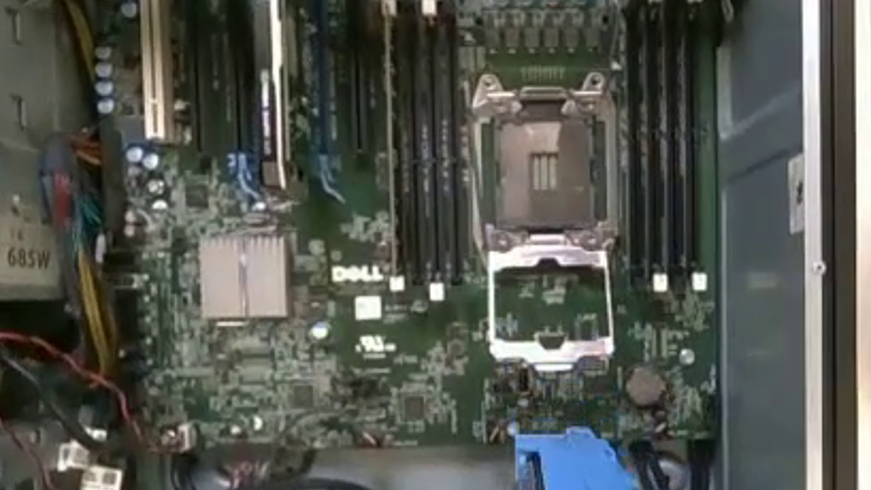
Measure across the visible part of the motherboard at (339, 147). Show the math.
Actual size ≈ 31.5 cm
Endpoints: (116, 150), (715, 142)
Apparent size = sqrt((715 - 116)^2 + (150 - 142)^2) = 599 px
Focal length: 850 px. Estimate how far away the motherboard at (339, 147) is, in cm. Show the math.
Depth = focal length * actual size / apparent size = 850 * 31.5 / 599 = 44.7 cm
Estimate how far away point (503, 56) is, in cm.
44.3
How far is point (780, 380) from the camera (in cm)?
35.0
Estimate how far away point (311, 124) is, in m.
0.433
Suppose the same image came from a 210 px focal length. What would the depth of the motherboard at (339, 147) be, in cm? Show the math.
Depth = focal length * actual size / apparent size = 210 * 31.5 / 599 = 11.0 cm
